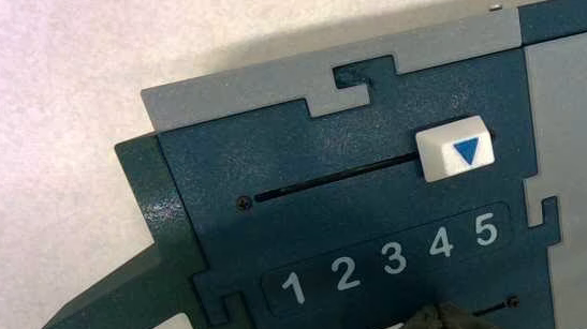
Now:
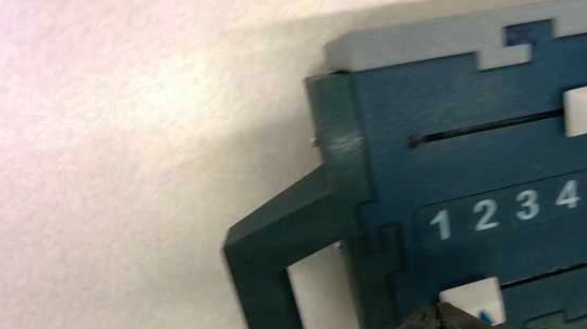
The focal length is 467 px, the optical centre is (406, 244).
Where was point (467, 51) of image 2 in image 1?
[292, 99]
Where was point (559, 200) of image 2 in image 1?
[433, 250]
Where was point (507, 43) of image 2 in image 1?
[339, 86]
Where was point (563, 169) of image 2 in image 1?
[431, 216]
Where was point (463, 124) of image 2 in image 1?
[301, 179]
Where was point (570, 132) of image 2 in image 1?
[428, 177]
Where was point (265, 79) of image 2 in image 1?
[138, 127]
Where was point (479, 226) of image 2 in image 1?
[340, 286]
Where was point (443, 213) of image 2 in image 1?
[294, 276]
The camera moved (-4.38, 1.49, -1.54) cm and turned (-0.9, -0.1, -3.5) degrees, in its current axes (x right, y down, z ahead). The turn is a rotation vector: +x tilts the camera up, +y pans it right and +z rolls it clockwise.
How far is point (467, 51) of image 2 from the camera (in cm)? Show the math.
In image 1: (292, 99)
Lens distortion: small
Without the rotation = (292, 99) rotated by (0.9, 0.1, 3.5) degrees = (302, 84)
Shift in x = 302 − 467 = -165 px
Pixels from centre = 302 − 406 = -104 px
Depth = (focal length × move right − pixels from centre × move ahead) ÷ shift = (467 × (-4.38) − (-104) × (-1.54)) ÷ (-165) = (-2045.46 − 160.16) ÷ (-165) = -2205.62 ÷ (-165) = 13.4 cm
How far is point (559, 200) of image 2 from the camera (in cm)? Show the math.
In image 1: (433, 250)
Lens distortion: small
Without the rotation = (433, 250) rotated by (0.9, 0.1, 3.5) degrees = (434, 244)
Shift in x = 434 − 559 = -125 px
Pixels from centre = 434 − 406 = 28 px
Depth = (focal length × move right − pixels from centre × move ahead) ÷ shift = (467 × (-4.38) − 28 × (-1.54)) ÷ (-125) = (-2045.46 − (-43.12)) ÷ (-125) = -2002.34 ÷ (-125) = 16.0 cm
